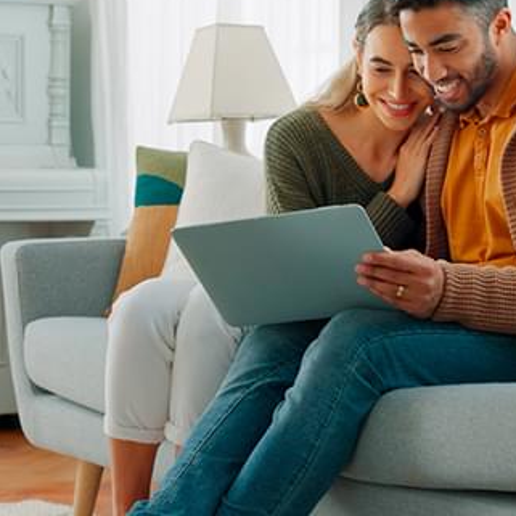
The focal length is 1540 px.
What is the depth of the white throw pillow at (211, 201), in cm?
347.9
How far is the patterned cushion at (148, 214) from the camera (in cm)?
367.2
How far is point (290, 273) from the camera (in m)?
2.29
